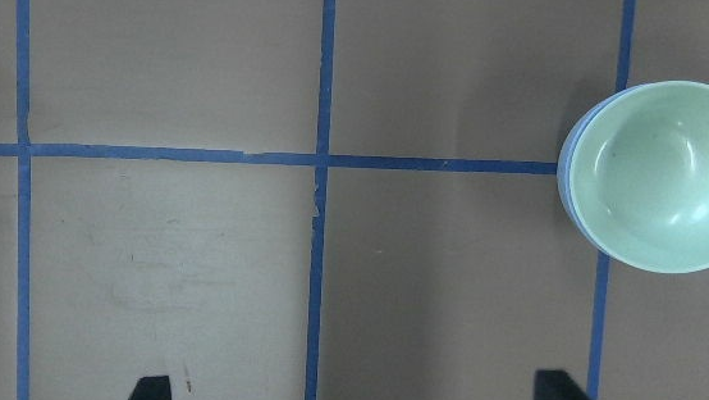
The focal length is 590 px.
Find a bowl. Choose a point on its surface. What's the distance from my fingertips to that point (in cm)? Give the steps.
Where the fingertips would meet: at (348, 386), depth ~ 16.0 cm
Bowl: at (634, 163), depth ~ 48.0 cm
Ahead = object depth - fingertip depth = 48.0 - 16.0 = 32.0 cm
Right of the fingertips ~ 25.6 cm
Down from the fingertips ~ -6.5 cm
Total distance = sqrt(ahead**2 + right**2 + down**2) = sqrt(32.0**2 + 25.6**2 + (-6.5)**2) = 41.5 cm
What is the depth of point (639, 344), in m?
0.505
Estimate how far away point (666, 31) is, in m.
0.481
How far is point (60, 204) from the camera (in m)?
0.484
